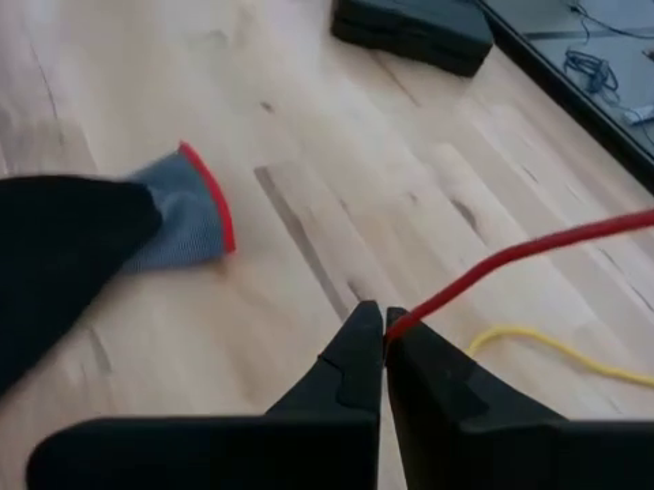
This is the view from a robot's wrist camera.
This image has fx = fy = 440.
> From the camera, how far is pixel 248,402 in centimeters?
about 21.5 centimetres
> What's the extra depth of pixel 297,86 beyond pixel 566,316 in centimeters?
about 7.1 centimetres
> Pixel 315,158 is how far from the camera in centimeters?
about 32.3 centimetres
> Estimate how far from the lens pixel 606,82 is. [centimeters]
about 237.6 centimetres
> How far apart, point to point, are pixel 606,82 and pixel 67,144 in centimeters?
about 284.2 centimetres
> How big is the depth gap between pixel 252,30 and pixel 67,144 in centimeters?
about 12.0 centimetres
